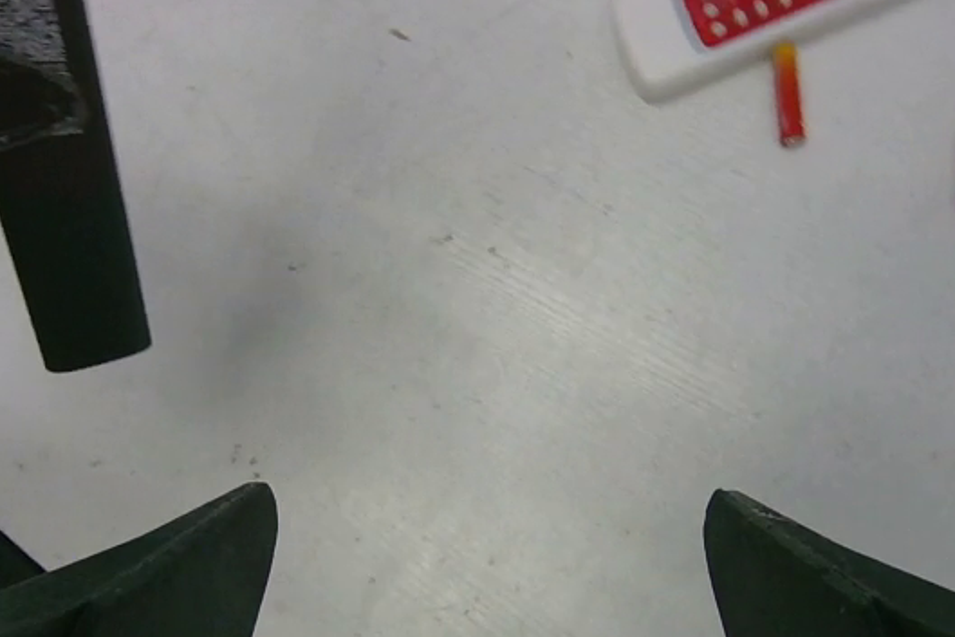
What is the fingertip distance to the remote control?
approximately 10.3 inches

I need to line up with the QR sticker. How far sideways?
5.3 inches left

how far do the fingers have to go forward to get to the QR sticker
approximately 5.3 inches

